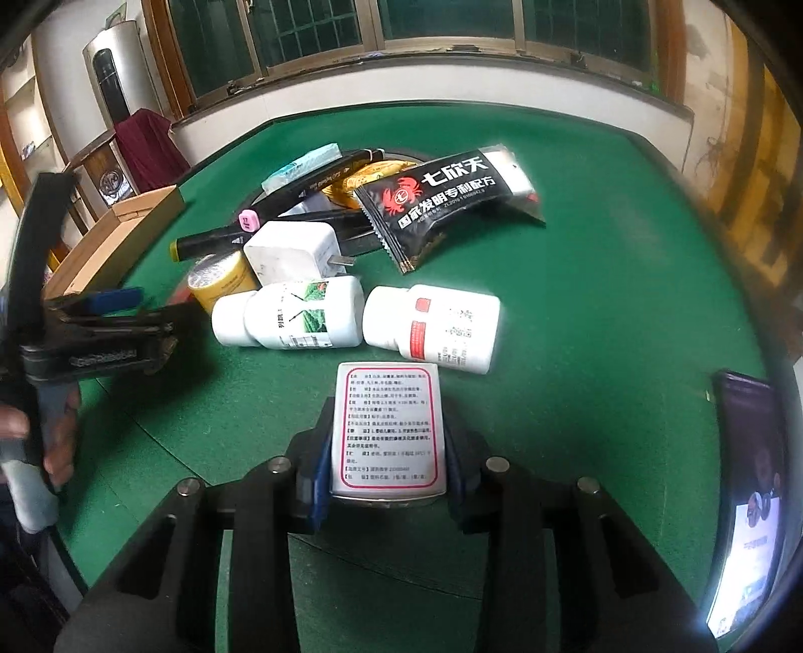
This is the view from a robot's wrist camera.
What's the actual width across the small white medicine box at (388, 427) in centimetres? Digits only.
3.5
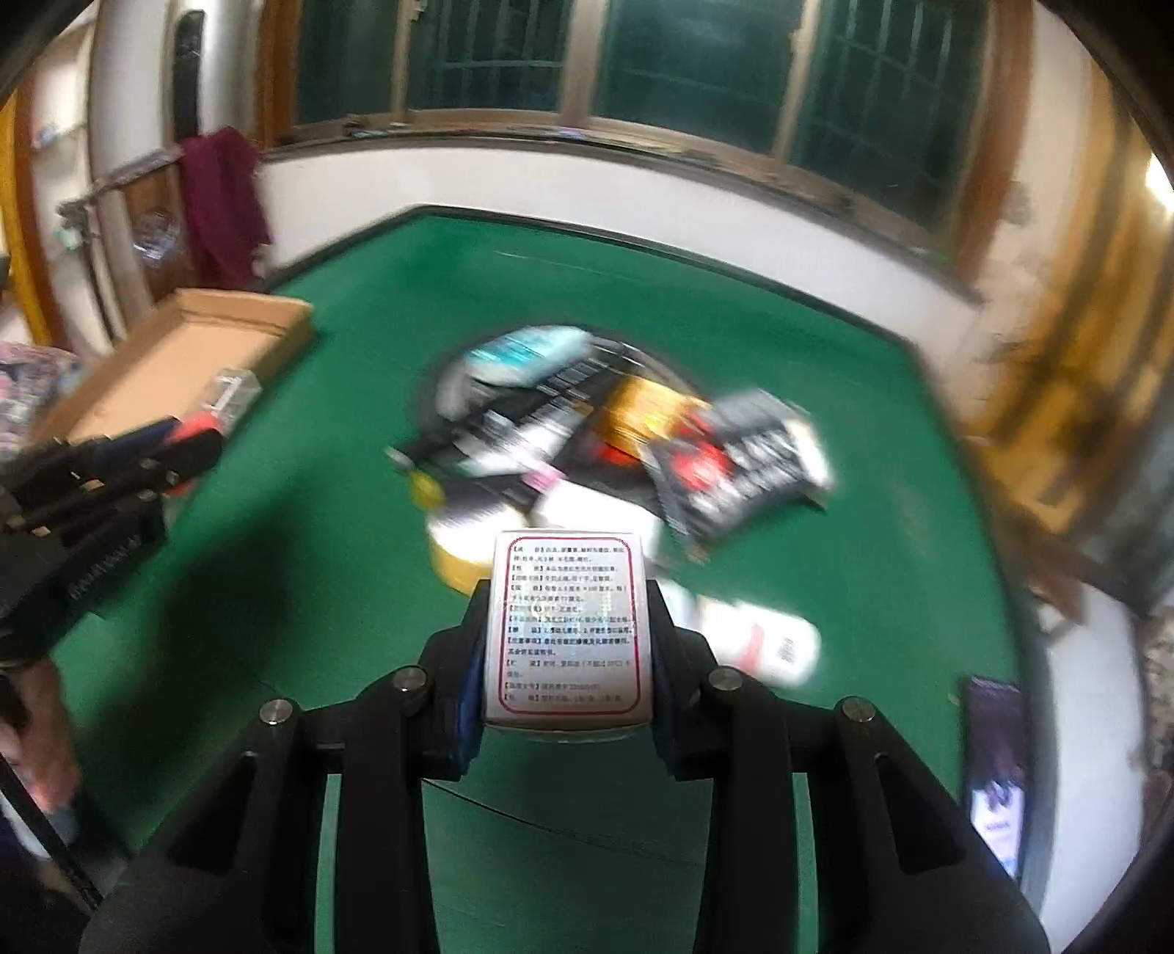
What's the actual width across the small white box at (567, 632) in centimetres? Digits only.
3.6
